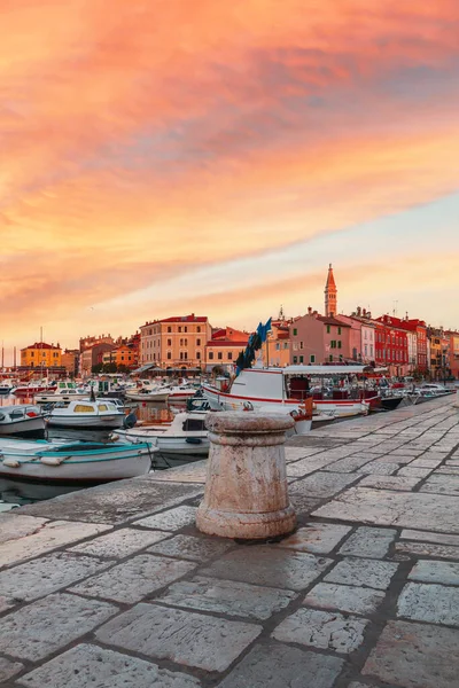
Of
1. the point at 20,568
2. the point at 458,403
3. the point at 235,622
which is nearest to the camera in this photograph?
the point at 235,622

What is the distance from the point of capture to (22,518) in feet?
15.9

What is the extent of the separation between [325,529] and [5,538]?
2487 millimetres

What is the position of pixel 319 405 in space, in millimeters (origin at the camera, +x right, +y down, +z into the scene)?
(4717, 3214, 28750)

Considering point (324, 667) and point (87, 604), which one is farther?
point (87, 604)

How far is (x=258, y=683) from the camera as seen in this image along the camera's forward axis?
2.17 meters

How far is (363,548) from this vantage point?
12.6 feet

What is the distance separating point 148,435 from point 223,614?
49.1 feet

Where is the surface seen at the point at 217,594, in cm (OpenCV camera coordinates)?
(-7, 138, 303)

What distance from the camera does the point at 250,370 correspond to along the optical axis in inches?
989

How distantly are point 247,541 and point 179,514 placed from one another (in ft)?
3.43

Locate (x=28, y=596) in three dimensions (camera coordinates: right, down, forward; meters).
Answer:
(-1.12, 1.40, 3.04)

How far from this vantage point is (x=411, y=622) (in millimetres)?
2697

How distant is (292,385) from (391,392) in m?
16.1

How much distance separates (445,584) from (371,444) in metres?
7.24

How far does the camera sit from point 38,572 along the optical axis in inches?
135

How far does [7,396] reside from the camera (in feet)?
236

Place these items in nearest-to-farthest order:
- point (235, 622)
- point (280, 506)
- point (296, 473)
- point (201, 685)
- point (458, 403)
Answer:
point (201, 685) < point (235, 622) < point (280, 506) < point (296, 473) < point (458, 403)

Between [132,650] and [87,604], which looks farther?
[87,604]

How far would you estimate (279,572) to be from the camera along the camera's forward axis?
3391mm

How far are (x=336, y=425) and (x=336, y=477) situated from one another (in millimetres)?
8420

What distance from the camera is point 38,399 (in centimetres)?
4862

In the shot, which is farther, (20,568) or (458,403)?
(458,403)
